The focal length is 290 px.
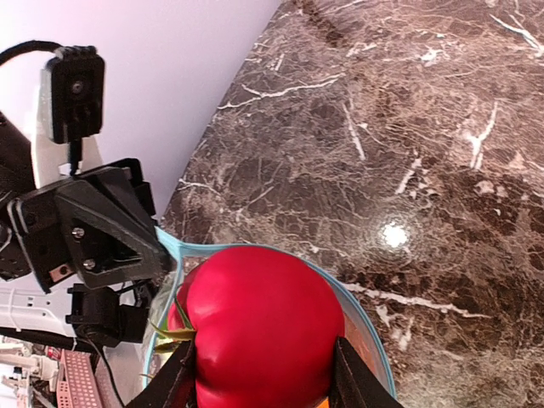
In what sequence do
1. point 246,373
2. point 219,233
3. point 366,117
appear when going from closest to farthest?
point 246,373 < point 366,117 < point 219,233

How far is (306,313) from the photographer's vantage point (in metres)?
0.085

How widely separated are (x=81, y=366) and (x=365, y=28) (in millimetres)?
961

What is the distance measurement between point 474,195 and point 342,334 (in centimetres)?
17.7

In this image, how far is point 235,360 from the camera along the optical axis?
0.072 m

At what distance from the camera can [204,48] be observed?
1.770 feet

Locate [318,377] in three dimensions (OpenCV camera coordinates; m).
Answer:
(0.017, 0.053, 0.077)

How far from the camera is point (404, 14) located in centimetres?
29.1

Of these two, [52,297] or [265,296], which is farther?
[52,297]

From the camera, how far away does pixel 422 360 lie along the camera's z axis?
0.175 meters

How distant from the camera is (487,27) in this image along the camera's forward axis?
0.204 meters

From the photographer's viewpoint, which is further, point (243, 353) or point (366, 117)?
point (366, 117)

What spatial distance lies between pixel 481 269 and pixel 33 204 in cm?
29.4

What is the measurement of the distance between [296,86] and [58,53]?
0.335 m

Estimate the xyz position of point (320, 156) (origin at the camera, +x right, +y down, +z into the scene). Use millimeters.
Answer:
(63, -53, 319)

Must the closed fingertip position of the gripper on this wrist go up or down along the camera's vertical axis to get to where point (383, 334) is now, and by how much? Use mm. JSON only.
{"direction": "down", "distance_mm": 53}

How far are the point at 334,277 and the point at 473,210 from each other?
0.447ft

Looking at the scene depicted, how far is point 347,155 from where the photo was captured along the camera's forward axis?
29.3 centimetres

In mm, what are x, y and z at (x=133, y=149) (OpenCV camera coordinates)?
(-257, -108, 525)

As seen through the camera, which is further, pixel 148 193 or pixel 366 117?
pixel 366 117

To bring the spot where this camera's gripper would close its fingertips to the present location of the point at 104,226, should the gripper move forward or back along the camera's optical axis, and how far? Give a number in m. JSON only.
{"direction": "forward", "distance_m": 0.038}

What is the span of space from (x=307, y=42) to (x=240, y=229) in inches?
12.32

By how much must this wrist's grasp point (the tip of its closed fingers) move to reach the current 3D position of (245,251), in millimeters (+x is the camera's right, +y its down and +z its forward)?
(-7, -35, 8)

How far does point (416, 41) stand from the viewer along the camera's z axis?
268 mm

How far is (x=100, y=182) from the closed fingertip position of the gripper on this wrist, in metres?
0.128

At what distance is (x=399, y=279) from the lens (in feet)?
0.699

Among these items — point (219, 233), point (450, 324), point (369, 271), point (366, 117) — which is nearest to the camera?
point (450, 324)
